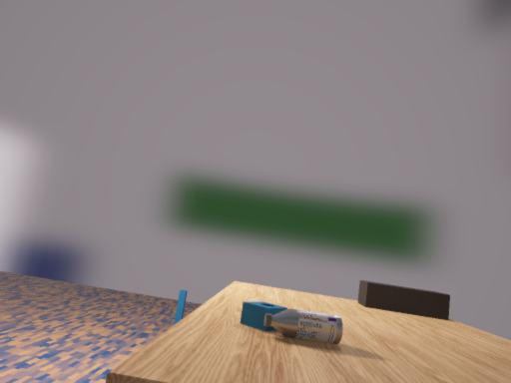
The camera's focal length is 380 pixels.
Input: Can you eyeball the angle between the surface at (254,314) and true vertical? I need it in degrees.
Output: 0 degrees
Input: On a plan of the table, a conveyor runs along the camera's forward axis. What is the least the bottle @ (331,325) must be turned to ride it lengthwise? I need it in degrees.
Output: 84 degrees
